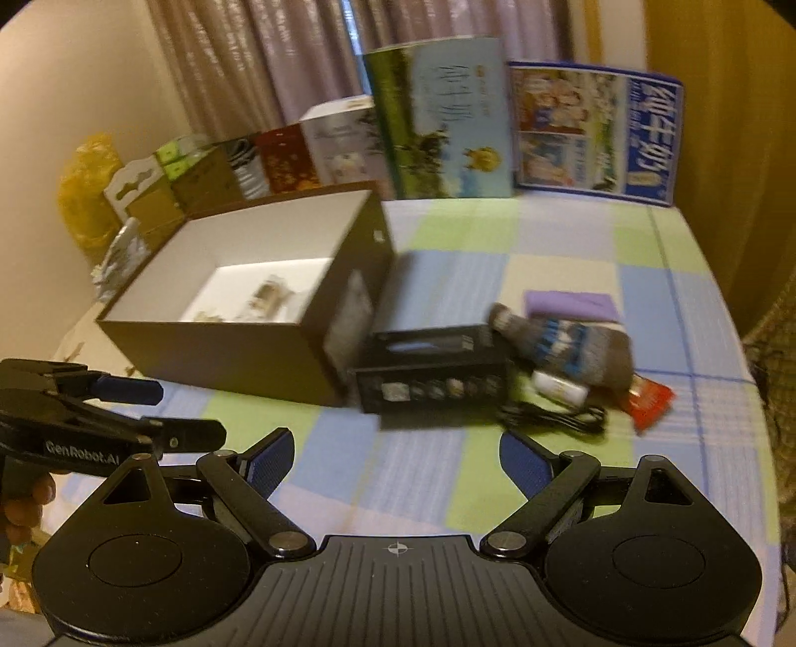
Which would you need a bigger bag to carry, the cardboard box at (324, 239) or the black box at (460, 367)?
the cardboard box
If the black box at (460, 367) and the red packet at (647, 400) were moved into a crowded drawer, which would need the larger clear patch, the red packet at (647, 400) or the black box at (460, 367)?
the black box
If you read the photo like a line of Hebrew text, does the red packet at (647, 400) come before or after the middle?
before
